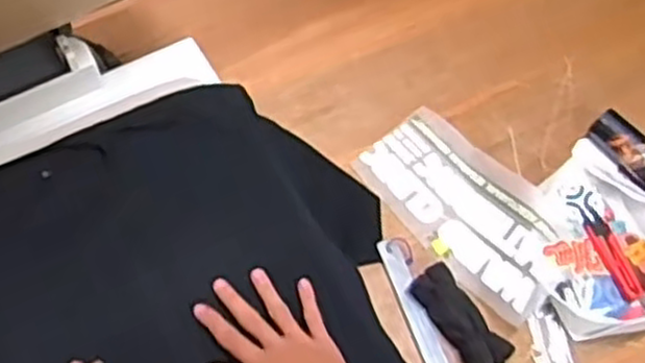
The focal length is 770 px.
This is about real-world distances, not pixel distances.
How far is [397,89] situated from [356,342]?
0.368 metres

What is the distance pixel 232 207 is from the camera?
78.1 centimetres

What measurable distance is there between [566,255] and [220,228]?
0.396 meters

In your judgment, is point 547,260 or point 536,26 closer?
point 547,260

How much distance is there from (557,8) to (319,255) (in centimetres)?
54.7

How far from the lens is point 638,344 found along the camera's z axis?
89.2cm

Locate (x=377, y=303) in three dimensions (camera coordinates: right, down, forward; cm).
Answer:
(6.2, 13.5, 86.9)

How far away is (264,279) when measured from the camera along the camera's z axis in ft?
2.486

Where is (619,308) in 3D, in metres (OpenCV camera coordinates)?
(0.342, 0.145, 0.892)

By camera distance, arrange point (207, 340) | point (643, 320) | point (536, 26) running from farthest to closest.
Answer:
point (536, 26), point (643, 320), point (207, 340)

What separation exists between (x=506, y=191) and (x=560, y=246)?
9.1cm

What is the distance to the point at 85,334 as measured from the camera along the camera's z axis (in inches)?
28.54

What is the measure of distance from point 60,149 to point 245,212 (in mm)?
201

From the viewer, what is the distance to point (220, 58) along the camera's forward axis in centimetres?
104.2

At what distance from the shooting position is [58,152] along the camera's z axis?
79.0 cm

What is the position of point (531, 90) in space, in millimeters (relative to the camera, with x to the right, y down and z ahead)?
(277, -121, 1014)

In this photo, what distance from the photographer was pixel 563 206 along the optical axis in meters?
0.926

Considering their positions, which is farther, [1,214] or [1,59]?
[1,59]

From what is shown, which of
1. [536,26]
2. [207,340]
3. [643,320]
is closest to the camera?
[207,340]

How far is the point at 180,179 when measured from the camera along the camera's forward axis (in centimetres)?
78.3

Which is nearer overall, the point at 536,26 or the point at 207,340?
the point at 207,340

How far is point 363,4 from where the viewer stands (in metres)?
1.064

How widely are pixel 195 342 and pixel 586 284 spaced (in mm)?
458
